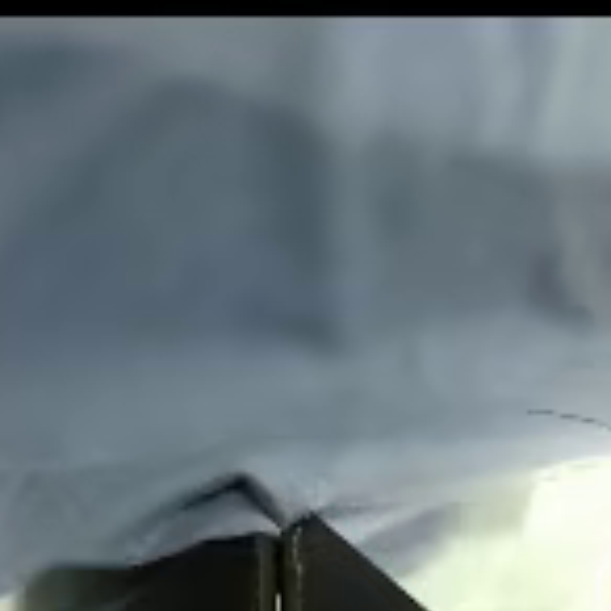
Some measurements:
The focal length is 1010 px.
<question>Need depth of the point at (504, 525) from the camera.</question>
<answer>It's 0.390 meters away.</answer>
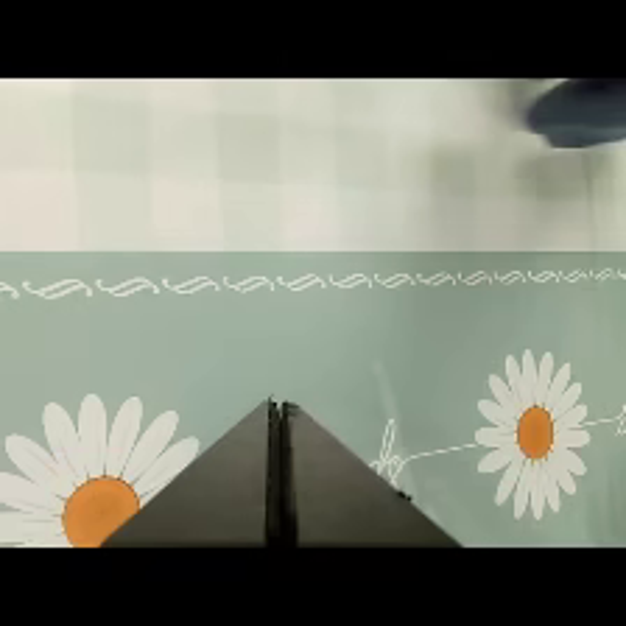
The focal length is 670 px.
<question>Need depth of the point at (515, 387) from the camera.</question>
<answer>It's 0.472 meters away.</answer>
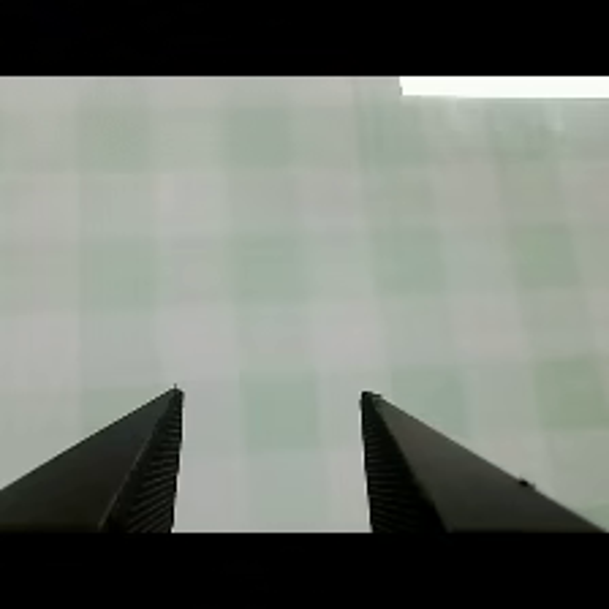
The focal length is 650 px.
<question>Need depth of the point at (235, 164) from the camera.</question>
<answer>It's 0.355 meters away.</answer>
